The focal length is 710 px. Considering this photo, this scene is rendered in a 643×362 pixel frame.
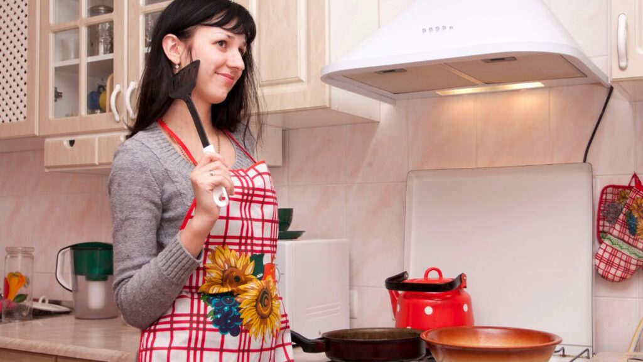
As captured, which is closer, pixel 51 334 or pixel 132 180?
pixel 132 180

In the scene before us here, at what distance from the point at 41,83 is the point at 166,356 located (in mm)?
1357

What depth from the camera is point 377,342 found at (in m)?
1.42

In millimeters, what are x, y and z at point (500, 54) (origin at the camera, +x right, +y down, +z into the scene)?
(354, -250, 1399)

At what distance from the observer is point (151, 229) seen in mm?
1198

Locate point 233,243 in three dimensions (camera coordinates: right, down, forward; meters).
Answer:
(-0.16, 0.11, 1.26)

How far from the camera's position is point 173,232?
1247mm

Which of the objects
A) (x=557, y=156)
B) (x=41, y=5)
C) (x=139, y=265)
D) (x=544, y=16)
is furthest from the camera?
(x=41, y=5)

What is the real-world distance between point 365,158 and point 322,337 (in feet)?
2.25

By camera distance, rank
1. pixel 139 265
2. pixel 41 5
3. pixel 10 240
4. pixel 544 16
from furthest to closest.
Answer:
pixel 10 240, pixel 41 5, pixel 544 16, pixel 139 265

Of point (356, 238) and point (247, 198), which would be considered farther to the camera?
point (356, 238)

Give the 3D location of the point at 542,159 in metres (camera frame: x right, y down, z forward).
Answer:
(0.56, -0.05, 1.79)

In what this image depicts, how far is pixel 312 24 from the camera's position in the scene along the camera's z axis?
1771mm

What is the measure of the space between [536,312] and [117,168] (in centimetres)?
106

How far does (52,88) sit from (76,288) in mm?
643

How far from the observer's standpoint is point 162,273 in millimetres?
1146

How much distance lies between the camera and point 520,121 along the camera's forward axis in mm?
1821

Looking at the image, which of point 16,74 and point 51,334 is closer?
point 51,334

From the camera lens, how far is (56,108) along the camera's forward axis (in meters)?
2.22

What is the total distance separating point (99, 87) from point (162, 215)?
1058 mm

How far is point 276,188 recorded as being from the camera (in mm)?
2215

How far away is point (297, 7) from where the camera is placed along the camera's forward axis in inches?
70.2

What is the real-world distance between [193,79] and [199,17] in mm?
142
